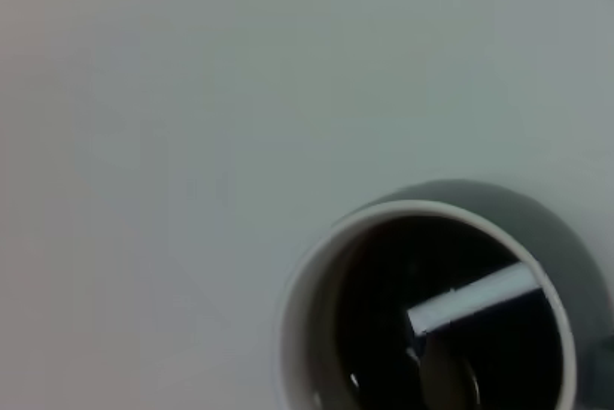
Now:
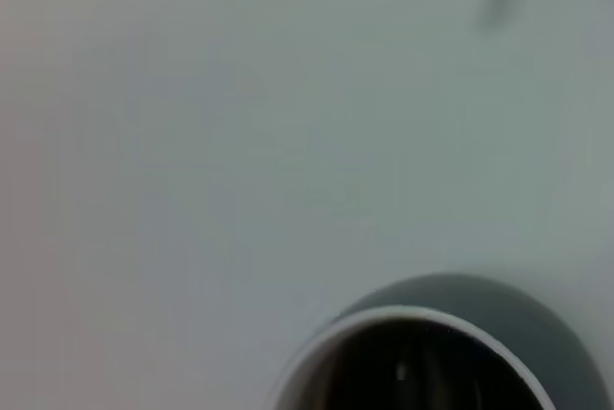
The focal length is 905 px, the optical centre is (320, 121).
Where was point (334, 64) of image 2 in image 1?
[302, 6]
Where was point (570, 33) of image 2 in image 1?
out of view
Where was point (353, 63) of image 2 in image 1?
[320, 3]
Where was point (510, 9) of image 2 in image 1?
out of view
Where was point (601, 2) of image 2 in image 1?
out of view
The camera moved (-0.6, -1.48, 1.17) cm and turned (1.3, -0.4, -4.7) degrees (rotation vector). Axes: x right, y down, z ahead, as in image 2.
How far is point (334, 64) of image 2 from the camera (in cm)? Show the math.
Match in image 1: (302, 6)
Lens distortion: small
With the camera's turn undone = (302, 6) rotated by (-1.3, 0.4, 4.7) degrees = (317, 26)
Parallax in y = 26 - 64 = -38 px
Pixels from centre = 26 - 121 = -95 px
Depth = (focal length · move down - pixels from centre · move ahead) / parallax = (905 · (-1.48) - (-95) · 1.17) / (-38) = (-1339.4 - (-111.15)) / (-38) = -1228.25 / (-38) = 32.3 cm
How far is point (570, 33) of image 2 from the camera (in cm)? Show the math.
Match in image 1: out of view, so can't triangulate
Estimated depth ≈ 29.2 cm
